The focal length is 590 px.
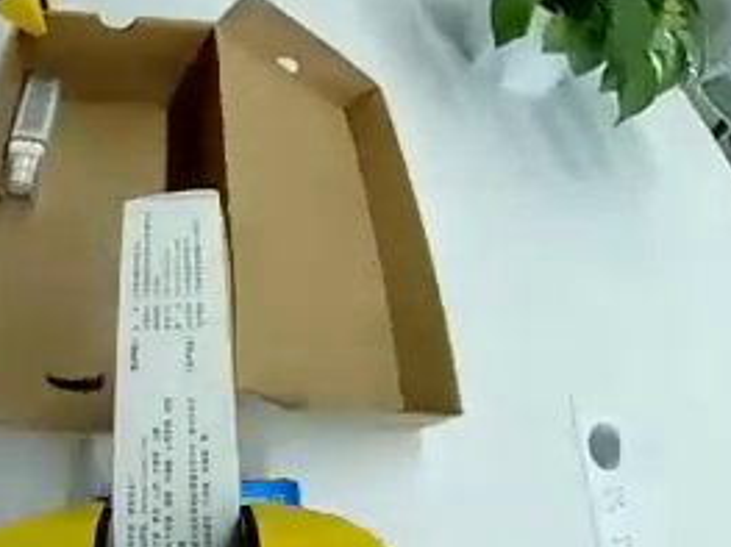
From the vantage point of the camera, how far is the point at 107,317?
1.126ft

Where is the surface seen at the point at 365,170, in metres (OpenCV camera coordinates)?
(0.002, -0.083, 0.479)

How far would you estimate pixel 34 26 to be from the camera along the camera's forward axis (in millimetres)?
353

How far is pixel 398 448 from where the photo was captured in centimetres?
37.9

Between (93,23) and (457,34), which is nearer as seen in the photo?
(93,23)

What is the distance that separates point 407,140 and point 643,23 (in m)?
0.280

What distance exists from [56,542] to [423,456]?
32.3 centimetres

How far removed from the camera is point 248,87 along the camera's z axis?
401 millimetres

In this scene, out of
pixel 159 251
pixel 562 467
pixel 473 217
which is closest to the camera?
pixel 159 251

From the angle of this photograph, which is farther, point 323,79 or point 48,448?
point 323,79

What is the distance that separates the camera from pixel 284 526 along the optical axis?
99 millimetres

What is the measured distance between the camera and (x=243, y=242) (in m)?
0.314

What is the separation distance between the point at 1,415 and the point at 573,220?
0.545 m

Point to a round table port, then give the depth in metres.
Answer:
(604, 448), 0.449 metres

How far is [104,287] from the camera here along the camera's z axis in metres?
0.354

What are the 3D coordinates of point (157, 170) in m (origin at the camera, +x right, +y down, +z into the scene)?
(-0.157, -0.079, 0.422)

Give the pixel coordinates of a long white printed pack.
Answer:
(176, 401)

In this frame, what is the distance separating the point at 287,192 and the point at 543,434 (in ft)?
0.876

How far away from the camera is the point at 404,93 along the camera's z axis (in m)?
0.601
